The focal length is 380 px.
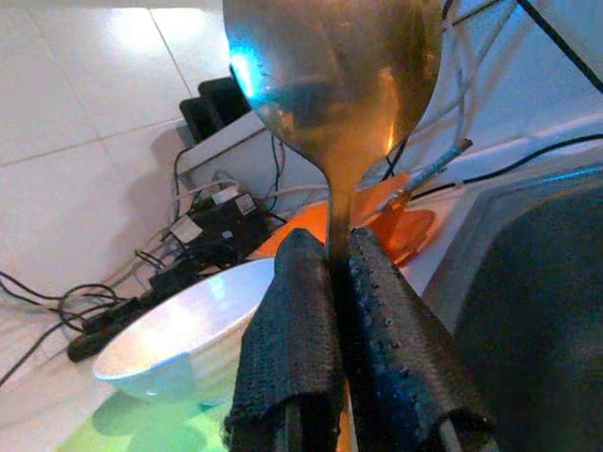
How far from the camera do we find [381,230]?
0.403 metres

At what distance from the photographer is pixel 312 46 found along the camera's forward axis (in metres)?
0.097

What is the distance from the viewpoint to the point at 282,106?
3.94 inches

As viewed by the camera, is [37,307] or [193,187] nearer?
[37,307]

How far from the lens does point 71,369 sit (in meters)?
0.572

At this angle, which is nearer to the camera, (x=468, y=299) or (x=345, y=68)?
(x=345, y=68)

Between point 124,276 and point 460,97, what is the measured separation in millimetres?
701

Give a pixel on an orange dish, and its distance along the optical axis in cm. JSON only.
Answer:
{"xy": [399, 226], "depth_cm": 44.1}

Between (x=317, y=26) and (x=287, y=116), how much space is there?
2.4 cm

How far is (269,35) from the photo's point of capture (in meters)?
0.099

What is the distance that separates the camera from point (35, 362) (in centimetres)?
63.6

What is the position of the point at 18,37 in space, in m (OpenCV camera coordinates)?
(-0.550, -0.357, 0.730)

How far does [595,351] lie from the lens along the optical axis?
36.8 cm

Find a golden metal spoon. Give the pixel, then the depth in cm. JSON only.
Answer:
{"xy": [330, 76], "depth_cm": 9.8}

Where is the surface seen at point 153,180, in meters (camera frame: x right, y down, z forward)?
(-0.344, -0.095, 0.871)

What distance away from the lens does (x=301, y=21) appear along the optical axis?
97mm

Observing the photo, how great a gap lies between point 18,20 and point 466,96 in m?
0.840

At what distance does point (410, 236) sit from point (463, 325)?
0.538 ft
